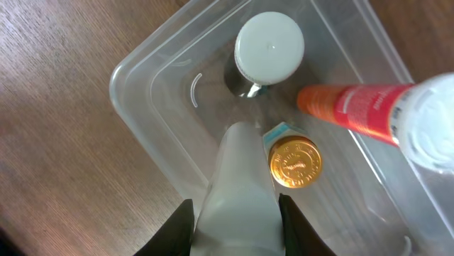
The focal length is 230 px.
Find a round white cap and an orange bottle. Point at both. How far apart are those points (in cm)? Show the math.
Round white cap: pixel (269, 45), depth ~ 9.8 cm
Orange bottle: pixel (355, 107), depth ~ 11.8 cm
Difference across the image ~ 5.4 cm
Depth difference = 11.8 - 9.8 = 2.0 cm
Total distance = sqrt(difference across the image**2 + depth difference**2) = sqrt(5.4**2 + 2.0**2) = 5.8 cm
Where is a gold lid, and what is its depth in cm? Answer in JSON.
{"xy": [294, 163], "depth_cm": 17.0}
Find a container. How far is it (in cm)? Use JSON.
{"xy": [117, 74], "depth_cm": 21.9}
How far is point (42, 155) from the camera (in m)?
0.240
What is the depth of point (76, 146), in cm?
23.6
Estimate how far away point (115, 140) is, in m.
0.233
